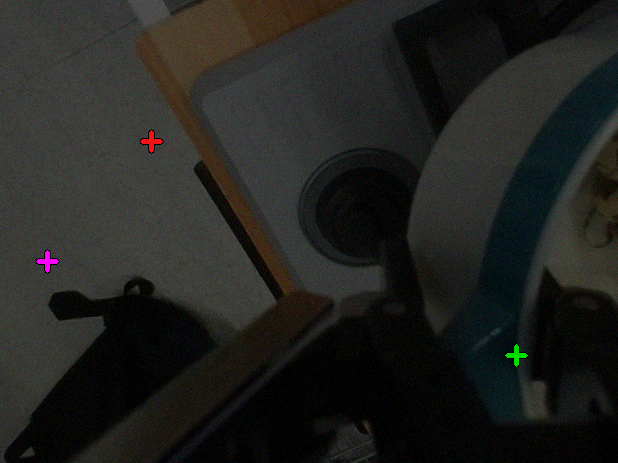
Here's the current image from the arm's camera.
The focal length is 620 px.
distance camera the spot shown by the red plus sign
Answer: about 76 cm
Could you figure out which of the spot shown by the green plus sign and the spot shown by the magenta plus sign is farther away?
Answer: the spot shown by the magenta plus sign
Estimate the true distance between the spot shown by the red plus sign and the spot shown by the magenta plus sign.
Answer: about 22 cm
